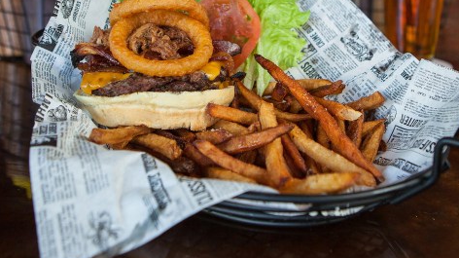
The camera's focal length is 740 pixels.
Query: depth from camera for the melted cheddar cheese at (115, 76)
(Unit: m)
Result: roughly 0.533 m
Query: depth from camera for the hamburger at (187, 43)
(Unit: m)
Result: roughly 0.544 m
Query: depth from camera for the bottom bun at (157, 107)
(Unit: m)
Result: roughly 0.533 m
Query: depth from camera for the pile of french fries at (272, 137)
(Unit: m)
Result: roughly 0.453 m
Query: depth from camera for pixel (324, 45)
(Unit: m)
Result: roughly 0.649 m
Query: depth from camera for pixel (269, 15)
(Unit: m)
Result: roughly 0.648 m
